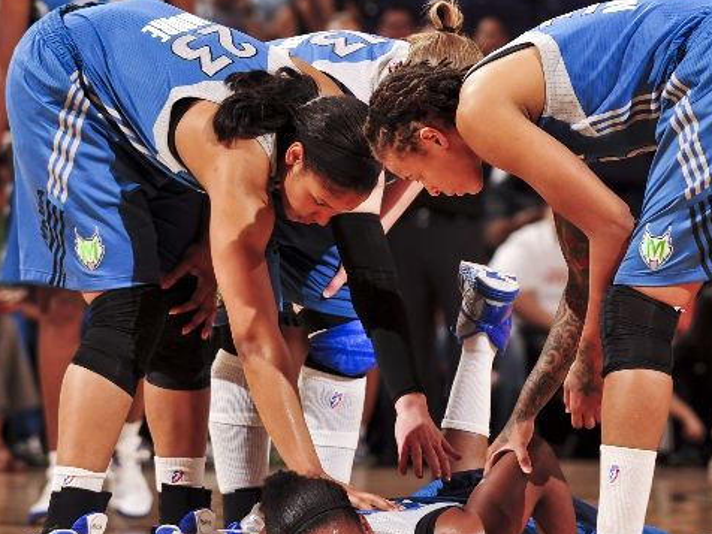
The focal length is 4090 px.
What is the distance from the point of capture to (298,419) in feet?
23.8

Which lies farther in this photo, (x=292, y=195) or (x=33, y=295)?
(x=33, y=295)

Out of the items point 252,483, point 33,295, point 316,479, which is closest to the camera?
point 316,479

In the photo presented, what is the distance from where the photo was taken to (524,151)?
22.5ft

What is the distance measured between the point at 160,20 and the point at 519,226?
33.2 feet

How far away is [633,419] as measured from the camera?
274 inches

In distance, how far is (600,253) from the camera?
7.09 metres

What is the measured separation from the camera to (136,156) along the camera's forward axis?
8052 mm

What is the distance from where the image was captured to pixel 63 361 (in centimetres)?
1114

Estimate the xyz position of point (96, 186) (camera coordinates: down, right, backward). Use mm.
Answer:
(-156, -501, -7897)

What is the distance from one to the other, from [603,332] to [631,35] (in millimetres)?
532

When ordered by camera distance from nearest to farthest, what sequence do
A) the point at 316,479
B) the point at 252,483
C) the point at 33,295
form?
the point at 316,479 < the point at 252,483 < the point at 33,295

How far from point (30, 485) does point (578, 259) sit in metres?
7.23

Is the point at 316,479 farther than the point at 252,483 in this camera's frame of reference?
No

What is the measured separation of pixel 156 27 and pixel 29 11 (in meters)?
3.22

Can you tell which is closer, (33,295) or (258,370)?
(258,370)

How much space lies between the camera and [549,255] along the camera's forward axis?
17.6 metres

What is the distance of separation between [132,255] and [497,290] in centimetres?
81

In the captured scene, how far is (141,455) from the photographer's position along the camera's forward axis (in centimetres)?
1376

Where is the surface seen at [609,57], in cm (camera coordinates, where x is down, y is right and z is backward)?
(-37, 44, -713)

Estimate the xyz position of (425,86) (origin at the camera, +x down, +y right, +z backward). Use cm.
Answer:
(-32, 12, -715)

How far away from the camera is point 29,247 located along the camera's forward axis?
8.22 m

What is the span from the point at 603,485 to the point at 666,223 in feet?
1.56
